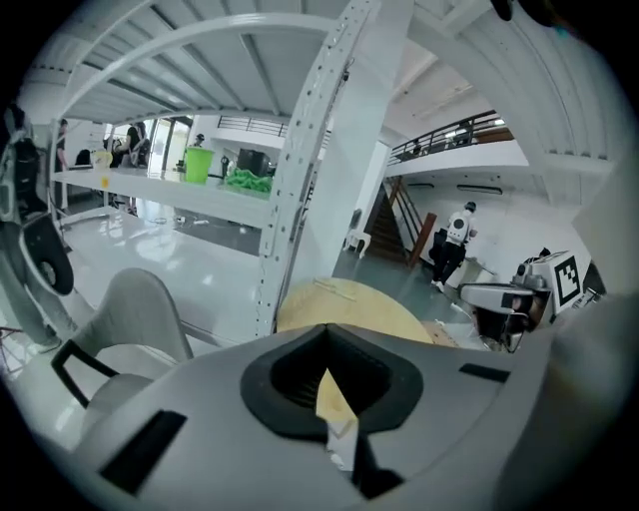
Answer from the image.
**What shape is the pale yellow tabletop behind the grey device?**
It looks round.

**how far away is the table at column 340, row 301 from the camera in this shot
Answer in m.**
About 0.58 m

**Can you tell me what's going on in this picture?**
A fisheye view shows a bright indoor workspace with a white metal shelf, a grey chair, a round table, a staircase and a few people in the background, with part of a grey device in the foreground.

